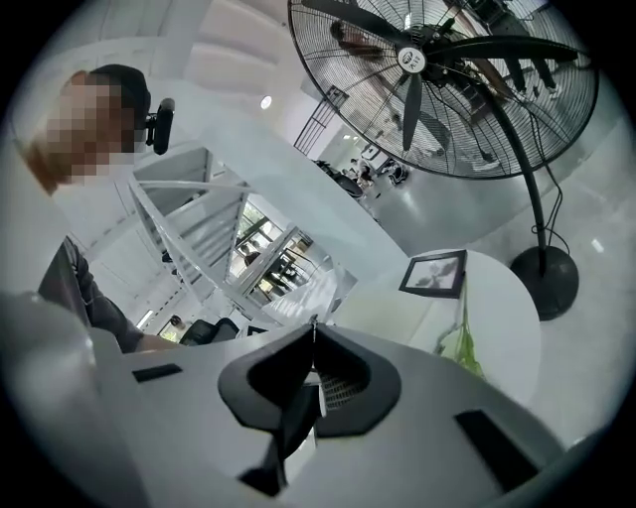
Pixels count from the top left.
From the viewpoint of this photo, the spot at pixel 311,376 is 0.216 m away.
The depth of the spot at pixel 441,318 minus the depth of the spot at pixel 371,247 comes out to -0.518 m.
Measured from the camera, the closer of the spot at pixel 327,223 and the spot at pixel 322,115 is the spot at pixel 327,223.
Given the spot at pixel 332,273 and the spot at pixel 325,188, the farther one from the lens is the spot at pixel 332,273.
